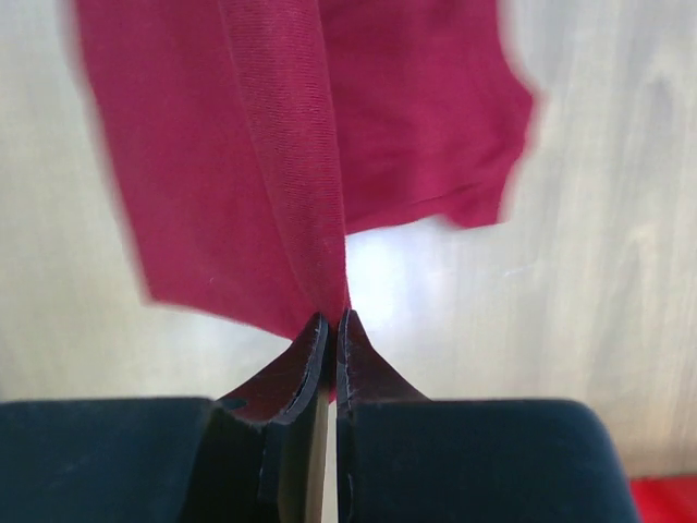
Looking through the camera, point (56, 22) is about 10 in away.
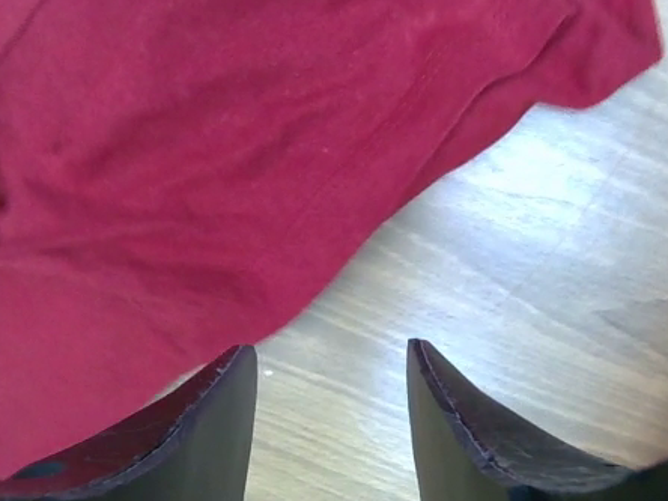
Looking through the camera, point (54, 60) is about 9 in away.
